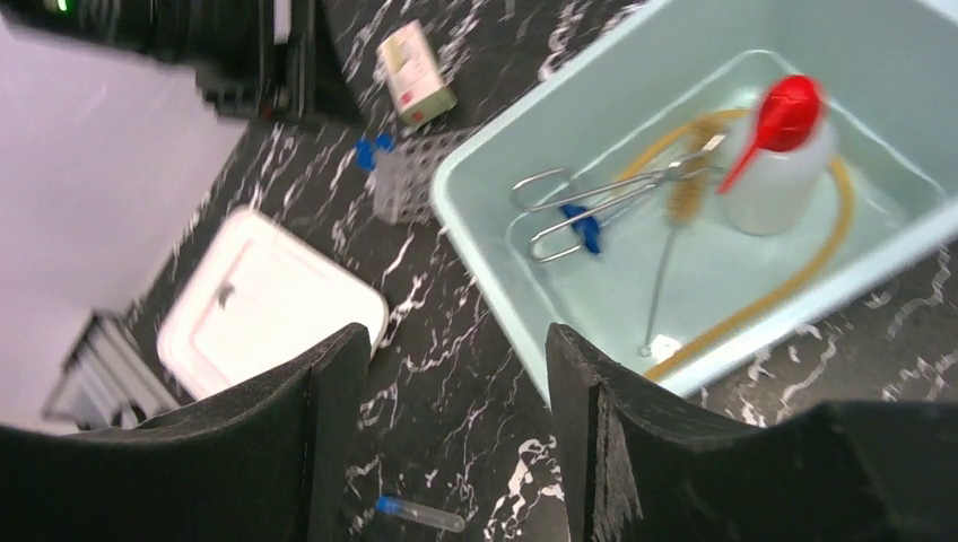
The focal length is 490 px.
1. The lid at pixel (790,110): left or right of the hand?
My answer: right.
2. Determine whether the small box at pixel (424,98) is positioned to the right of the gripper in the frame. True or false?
False
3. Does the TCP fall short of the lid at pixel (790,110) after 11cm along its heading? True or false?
True
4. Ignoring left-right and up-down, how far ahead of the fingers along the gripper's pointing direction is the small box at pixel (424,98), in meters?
Roughly 0.398m ahead of the tips.
